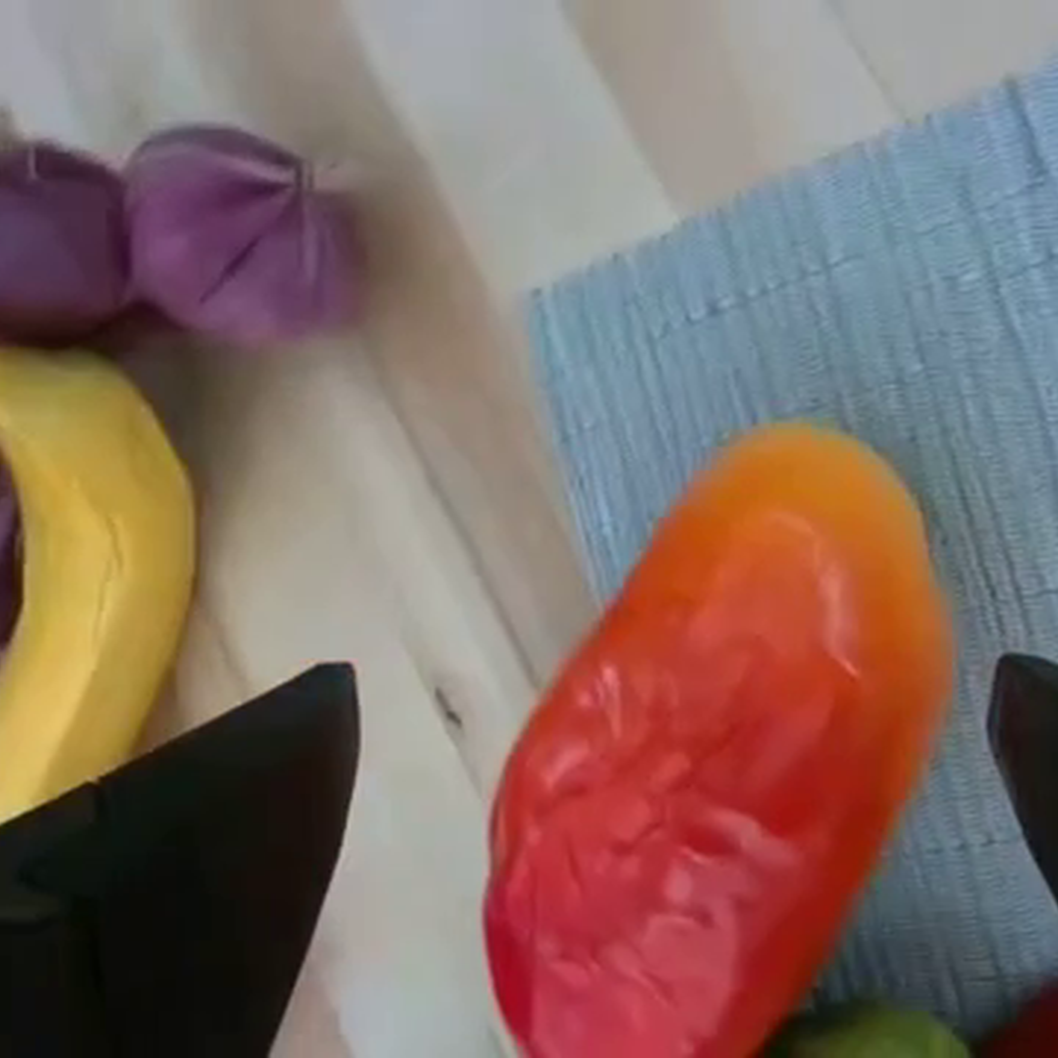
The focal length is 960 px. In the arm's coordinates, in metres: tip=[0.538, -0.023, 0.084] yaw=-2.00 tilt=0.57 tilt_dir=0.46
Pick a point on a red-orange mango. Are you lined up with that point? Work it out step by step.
Red-orange mango: at (721, 747)
Where the gripper would land: (763, 666)
Offset right in the image ≈ -0.006 m
Offset up in the image ≈ -0.013 m
Image right, in the arm's axes = (cos(yaw), sin(yaw)) = (cos(-2.00), sin(-2.00)) = (-0.416, -0.909)
Image up, in the arm's axes = (-sin(yaw), cos(yaw)) = (0.909, -0.416)
Move = offset right × image right + offset up × image up = -0.006 × (-0.416, -0.909) + (-0.013) × (0.909, -0.416) = (-0.009, 0.011) m
New position = tip + move = (0.538, -0.023) + (-0.009, 0.011) = (0.529, -0.012) m
Distance to move = √((-0.009)² + 0.011²) = 0.014 m
Lined up (within 0.02 m)? 0.014 < 0.02, so yes
